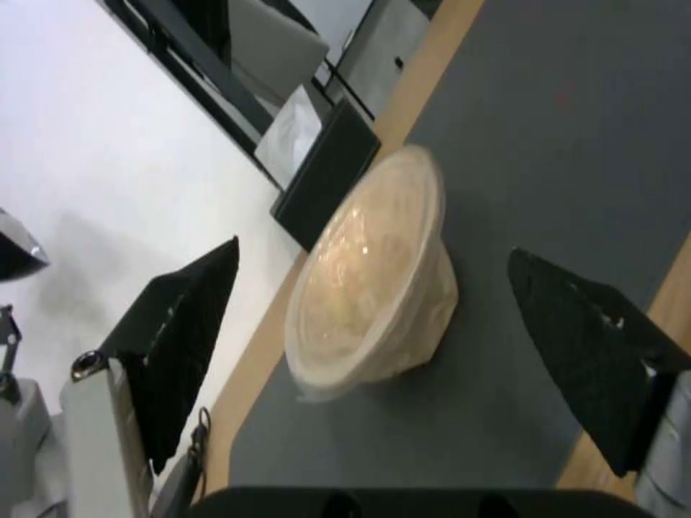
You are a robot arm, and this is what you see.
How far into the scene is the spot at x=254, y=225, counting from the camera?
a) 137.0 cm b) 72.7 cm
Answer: b) 72.7 cm
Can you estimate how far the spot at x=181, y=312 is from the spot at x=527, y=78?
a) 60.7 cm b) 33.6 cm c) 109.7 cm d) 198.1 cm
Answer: b) 33.6 cm
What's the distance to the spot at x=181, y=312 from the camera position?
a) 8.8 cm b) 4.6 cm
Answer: a) 8.8 cm
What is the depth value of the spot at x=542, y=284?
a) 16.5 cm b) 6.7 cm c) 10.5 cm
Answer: c) 10.5 cm
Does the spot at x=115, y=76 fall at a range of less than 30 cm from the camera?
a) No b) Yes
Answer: a) No
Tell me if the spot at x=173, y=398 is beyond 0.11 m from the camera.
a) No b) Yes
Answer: a) No
